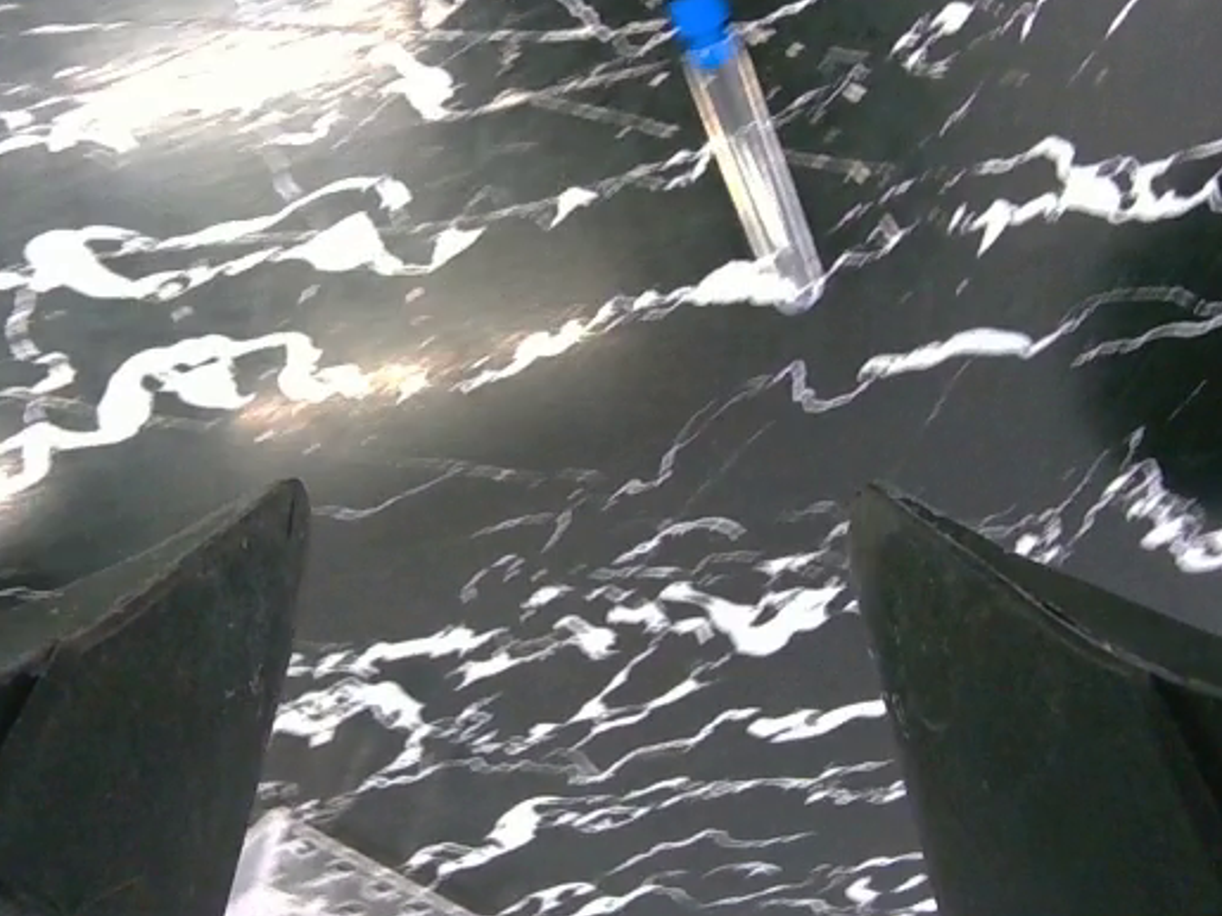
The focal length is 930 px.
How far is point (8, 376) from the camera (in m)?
0.269
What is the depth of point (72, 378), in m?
0.269
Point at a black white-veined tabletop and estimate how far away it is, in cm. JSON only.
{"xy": [174, 150], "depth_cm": 23.9}
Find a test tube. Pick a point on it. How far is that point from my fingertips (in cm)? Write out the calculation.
Where the fingertips would meet: at (574, 494), depth ≈ 14.9 cm
Test tube: at (748, 150), depth ≈ 24.2 cm
Ahead = object depth - fingertip depth = 24.2 - 14.9 = 9.3 cm
Right of the fingertips ≈ 4.4 cm
Down from the fingertips ≈ -7.7 cm
Total distance = √(ahead² + right² + down²) = √(9.3² + 4.4² + (-7.7)²) = 12.9 cm
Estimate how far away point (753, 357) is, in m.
0.271
